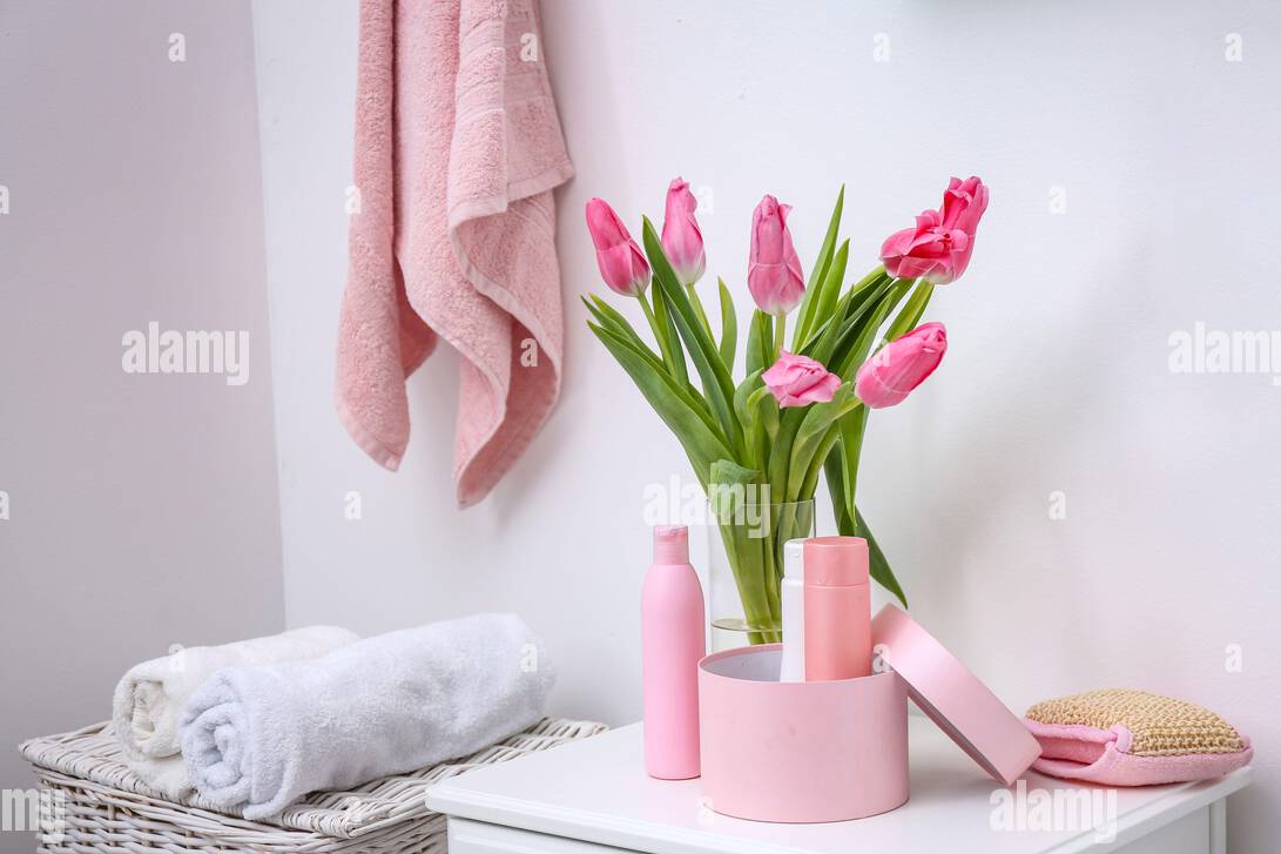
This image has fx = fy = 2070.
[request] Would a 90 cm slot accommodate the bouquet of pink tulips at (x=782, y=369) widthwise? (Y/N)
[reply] Y
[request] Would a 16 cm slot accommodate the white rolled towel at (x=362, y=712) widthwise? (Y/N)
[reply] Y
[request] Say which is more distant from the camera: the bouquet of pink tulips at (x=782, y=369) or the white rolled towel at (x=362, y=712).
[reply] white rolled towel
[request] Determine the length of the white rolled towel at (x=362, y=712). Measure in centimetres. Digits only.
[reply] 33.5
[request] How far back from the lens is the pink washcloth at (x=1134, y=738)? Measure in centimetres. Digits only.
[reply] 158.1
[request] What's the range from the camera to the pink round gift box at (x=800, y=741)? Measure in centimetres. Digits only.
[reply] 154.5
